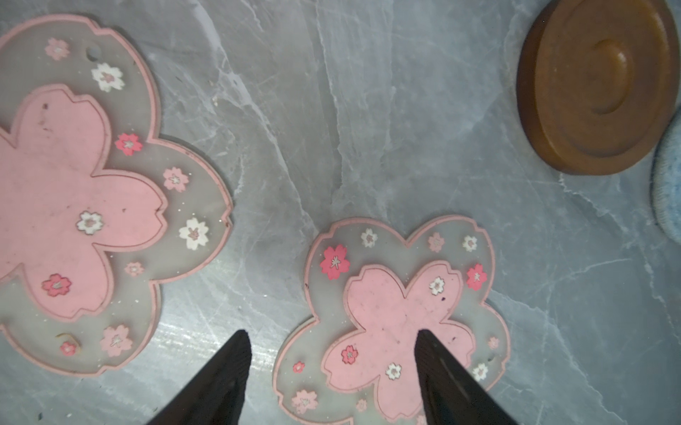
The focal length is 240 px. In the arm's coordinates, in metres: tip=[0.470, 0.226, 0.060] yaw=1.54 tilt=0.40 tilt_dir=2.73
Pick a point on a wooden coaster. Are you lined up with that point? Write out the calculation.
Wooden coaster: at (599, 56)
Spot straight below the gripper: (318, 292)
Gap right in the image ≈ 0.169 m
Gap up in the image ≈ 0.128 m
Image right, in the arm's axes = (cos(yaw), sin(yaw)) = (cos(1.54), sin(1.54)) = (0.031, 1.000)
Image up, in the arm's axes = (-sin(yaw), cos(yaw)) = (-1.000, 0.031)
Move = gap right × image right + gap up × image up = 0.169 × (0.031, 1.000) + 0.128 × (-1.000, 0.031) = (-0.123, 0.173) m
New position = tip + move = (0.470, 0.226) + (-0.123, 0.173) = (0.347, 0.399) m
Length of the move = √((-0.123)² + 0.173²) = 0.212 m
Lined up (within 0.02 m)? 0.212 ≥ 0.02, so no
